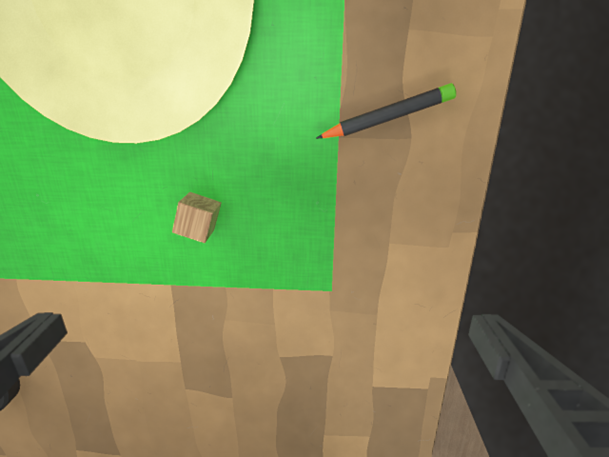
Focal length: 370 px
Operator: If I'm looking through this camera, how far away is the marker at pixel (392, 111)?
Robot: It's 11.4 in away.
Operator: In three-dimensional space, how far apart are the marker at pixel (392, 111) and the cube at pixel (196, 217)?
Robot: Close to 7.2 in.
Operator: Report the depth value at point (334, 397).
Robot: Somewhere near 16.8 in.
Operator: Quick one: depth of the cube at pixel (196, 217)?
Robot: Maybe 12.4 in.
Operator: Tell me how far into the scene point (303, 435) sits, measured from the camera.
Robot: Maybe 17.9 in.
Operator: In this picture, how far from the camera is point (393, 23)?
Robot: Depth: 10.9 in.
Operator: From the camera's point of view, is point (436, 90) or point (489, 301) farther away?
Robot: Point (489, 301) is more distant.
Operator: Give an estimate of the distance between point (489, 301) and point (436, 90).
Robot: Roughly 24.2 in in a straight line.
